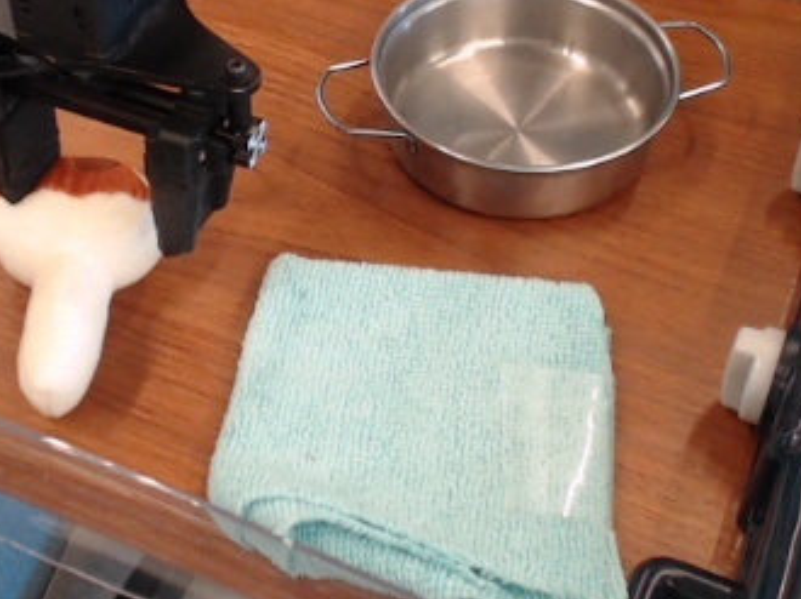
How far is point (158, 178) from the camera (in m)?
0.390
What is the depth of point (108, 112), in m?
0.396
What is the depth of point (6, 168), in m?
0.421
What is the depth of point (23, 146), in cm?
42.6
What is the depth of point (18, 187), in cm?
43.0
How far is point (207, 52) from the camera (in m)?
0.376
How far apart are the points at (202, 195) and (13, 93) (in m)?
0.066
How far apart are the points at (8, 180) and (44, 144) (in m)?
0.019
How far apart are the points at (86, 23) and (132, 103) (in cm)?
3.1
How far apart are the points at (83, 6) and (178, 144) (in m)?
0.042
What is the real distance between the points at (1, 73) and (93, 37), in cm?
4.8
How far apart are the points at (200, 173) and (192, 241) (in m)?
0.029
